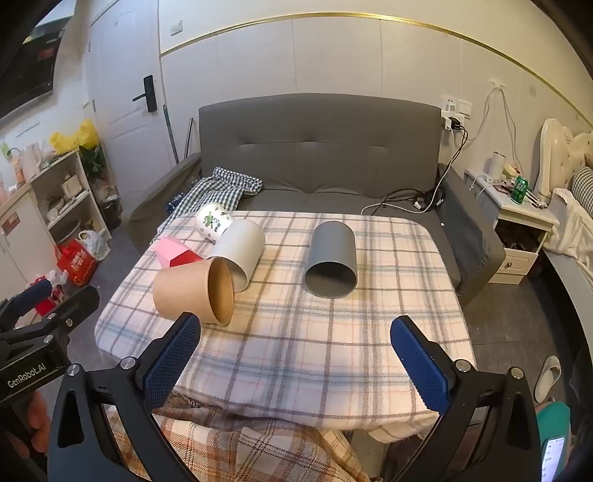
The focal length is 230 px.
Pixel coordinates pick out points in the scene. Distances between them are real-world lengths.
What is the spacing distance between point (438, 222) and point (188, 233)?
88.5cm

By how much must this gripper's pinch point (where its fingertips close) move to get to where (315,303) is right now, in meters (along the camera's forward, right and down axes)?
(0.178, 0.025, 0.038)

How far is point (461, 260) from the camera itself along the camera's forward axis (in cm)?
61.4

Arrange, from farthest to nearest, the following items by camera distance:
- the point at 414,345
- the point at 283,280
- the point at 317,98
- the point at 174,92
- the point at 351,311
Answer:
the point at 174,92, the point at 317,98, the point at 283,280, the point at 351,311, the point at 414,345

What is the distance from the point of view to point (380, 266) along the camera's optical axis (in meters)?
0.357

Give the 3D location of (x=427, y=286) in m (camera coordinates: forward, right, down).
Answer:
(0.315, 0.206, 0.058)

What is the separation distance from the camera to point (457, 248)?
2.140 feet

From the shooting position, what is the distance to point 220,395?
0.207 m

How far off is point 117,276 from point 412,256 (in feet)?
4.912

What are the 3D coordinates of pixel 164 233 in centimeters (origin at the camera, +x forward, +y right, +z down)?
(46.3, -30.5, -3.5)

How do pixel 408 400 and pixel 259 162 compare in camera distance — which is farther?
pixel 259 162

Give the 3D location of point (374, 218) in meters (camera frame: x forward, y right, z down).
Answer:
(0.467, 0.167, -0.066)

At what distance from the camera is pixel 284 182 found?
40.22 inches

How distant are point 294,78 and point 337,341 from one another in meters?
1.060

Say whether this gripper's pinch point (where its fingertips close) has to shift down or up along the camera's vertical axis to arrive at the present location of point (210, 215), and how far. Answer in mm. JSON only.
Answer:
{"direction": "up", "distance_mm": 98}

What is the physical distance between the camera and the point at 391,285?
0.323 meters

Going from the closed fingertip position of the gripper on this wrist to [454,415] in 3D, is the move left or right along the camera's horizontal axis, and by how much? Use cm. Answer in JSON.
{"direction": "right", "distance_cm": 4.3}

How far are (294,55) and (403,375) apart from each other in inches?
45.75

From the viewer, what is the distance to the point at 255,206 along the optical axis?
0.926m

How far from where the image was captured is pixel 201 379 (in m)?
0.221

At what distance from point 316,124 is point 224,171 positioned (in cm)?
49.1

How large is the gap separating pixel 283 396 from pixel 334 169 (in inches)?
35.66

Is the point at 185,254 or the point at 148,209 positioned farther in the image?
the point at 148,209

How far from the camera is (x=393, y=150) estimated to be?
83.8cm

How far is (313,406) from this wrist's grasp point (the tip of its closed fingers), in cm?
14.6

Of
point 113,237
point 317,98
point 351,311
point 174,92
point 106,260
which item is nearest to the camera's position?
point 351,311
